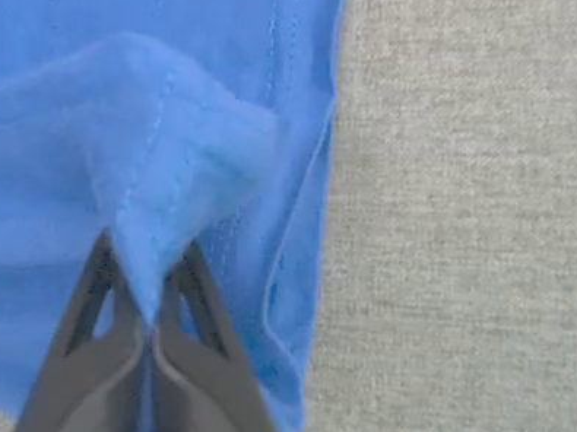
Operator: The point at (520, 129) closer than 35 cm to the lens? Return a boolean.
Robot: true
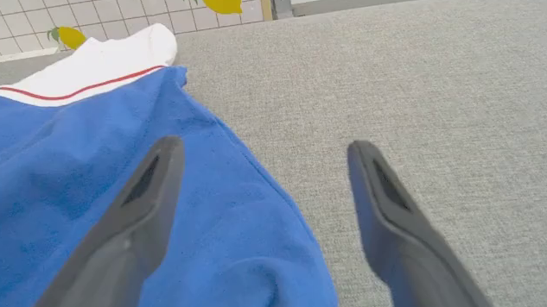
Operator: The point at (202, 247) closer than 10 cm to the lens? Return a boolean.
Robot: false
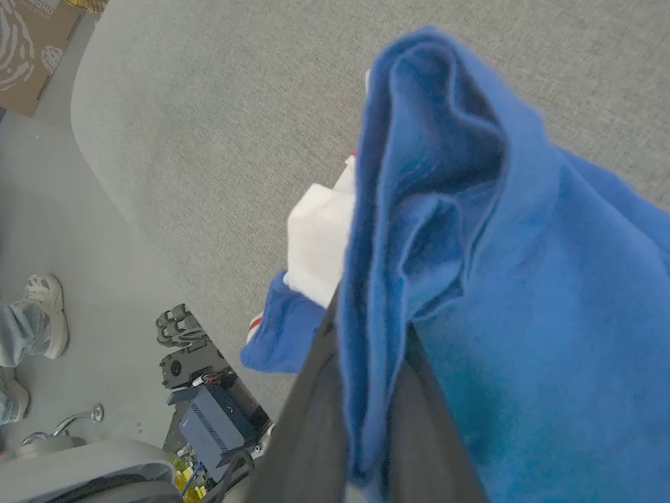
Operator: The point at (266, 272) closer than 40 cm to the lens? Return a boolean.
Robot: true
